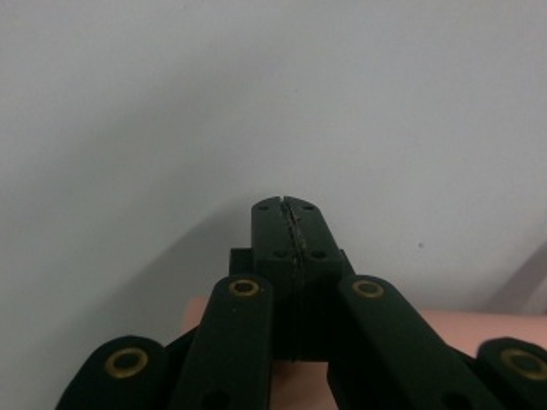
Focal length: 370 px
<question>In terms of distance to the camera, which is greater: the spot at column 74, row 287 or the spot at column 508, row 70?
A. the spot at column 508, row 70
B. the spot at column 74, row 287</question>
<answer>A</answer>
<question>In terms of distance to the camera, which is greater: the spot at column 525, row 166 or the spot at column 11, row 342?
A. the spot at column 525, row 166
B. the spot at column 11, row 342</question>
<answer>A</answer>
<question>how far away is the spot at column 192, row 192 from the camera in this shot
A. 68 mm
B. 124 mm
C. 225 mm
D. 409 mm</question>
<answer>B</answer>
